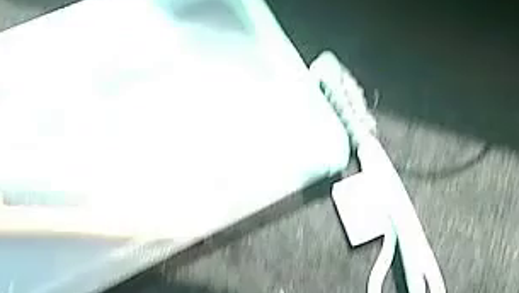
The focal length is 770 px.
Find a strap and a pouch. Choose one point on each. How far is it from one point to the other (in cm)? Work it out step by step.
Strap: at (388, 256), depth: about 36.6 cm
Pouch: at (80, 157), depth: about 36.7 cm
Difference across the image: about 15.4 cm
Depth difference = 36.7 - 36.6 = 0.1 cm
Distance = sqrt(difference across the image^2 + depth difference^2) = sqrt(15.4^2 + 0.1^2) = 15.4 cm
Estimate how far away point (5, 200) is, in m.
0.356
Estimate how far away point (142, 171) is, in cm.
36.8
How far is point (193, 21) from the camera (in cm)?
39.6
